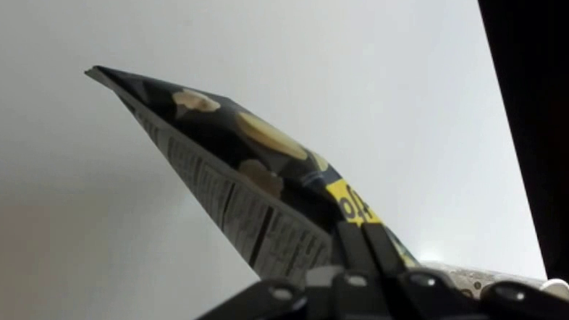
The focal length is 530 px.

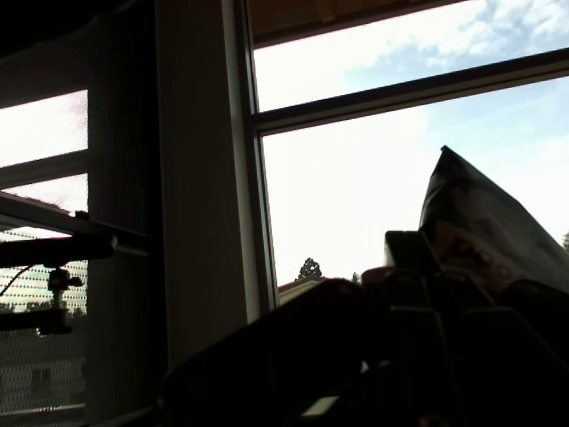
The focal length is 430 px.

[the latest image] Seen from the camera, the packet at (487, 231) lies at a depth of 0.17 m.
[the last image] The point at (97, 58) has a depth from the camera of 1.31 m.
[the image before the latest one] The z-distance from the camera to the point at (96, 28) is 0.28 m.
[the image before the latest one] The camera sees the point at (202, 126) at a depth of 0.19 m.
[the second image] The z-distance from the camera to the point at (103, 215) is 1.21 m.
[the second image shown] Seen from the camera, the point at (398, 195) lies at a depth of 1.48 m.
